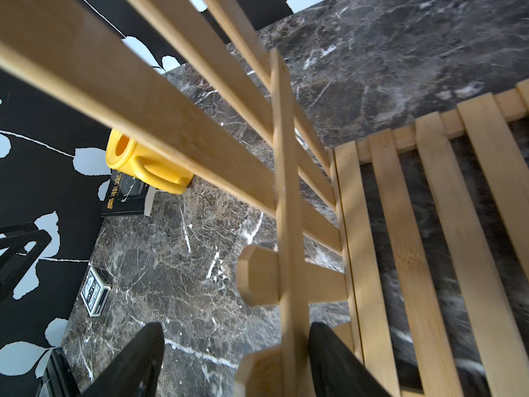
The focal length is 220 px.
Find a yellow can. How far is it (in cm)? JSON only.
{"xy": [130, 157], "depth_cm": 31.8}
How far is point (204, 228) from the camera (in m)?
0.344
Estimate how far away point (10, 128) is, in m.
0.472
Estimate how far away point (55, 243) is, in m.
0.549
